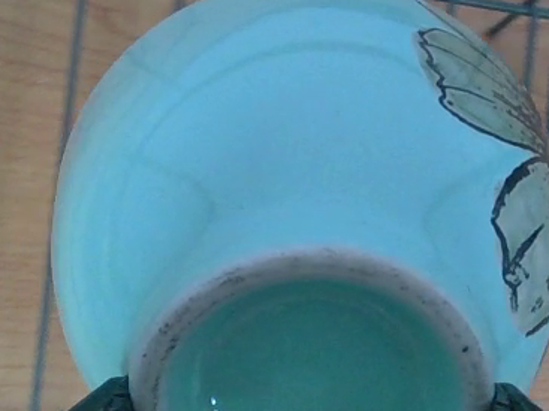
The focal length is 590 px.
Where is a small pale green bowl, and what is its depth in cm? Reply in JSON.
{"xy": [302, 193], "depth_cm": 8.5}
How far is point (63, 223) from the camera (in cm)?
10.1
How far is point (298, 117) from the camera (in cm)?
9.0
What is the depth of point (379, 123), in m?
0.091
